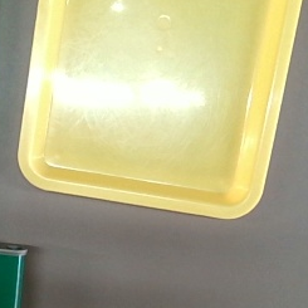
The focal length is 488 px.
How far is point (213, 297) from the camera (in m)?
0.565
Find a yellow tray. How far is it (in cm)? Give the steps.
Location: (165, 58)
Edges: (34, 31), (287, 66)
Apparent size = √((287 - 34)² + (66 - 31)²) = 255 px
True size ≈ 26.3 cm
Depth = focal length × true size / apparent size = 488 × 26.3 / 255 = 50.3 cm
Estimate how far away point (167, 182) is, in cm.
54.6
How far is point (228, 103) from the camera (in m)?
0.532
